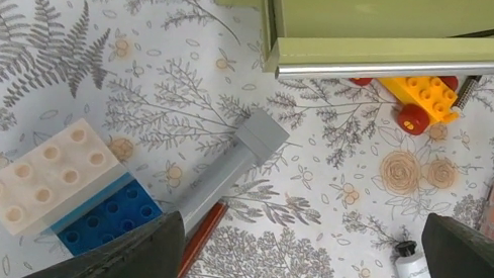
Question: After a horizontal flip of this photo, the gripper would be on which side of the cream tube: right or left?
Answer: right

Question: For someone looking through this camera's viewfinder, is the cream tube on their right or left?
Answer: right

